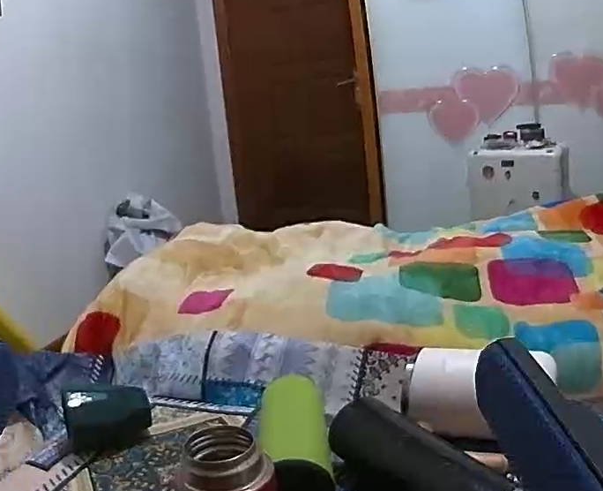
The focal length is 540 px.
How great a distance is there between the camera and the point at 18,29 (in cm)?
158.4

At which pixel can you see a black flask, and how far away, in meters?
[437, 476], 0.353 meters

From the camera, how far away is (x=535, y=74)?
203.0cm

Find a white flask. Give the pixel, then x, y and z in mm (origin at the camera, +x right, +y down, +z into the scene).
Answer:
(442, 385), at (125, 124, 463)

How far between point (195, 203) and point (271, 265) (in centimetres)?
187.7

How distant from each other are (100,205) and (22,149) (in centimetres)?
47.9

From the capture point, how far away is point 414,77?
2.188 metres

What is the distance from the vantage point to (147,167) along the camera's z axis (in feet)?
7.929

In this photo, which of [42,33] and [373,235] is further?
[42,33]

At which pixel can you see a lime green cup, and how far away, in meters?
(299,442), 0.408 meters

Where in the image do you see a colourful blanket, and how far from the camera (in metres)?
(525, 287), 0.878 metres

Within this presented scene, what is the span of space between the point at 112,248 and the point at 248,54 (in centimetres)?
153.0

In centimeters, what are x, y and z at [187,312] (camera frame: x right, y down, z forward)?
(-18.9, 11.3, 89.5)

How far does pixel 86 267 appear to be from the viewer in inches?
77.64

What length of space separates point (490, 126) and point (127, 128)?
155.9cm

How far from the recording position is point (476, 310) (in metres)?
0.829

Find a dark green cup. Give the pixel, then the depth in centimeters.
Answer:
[103, 411], 49.9 centimeters

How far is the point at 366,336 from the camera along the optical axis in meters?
0.770

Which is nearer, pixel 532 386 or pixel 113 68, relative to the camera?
pixel 532 386

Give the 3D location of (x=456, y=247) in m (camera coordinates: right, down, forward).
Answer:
(0.304, 0.008, 1.045)

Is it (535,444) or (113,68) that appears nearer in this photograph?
(535,444)

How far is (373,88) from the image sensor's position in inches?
87.73
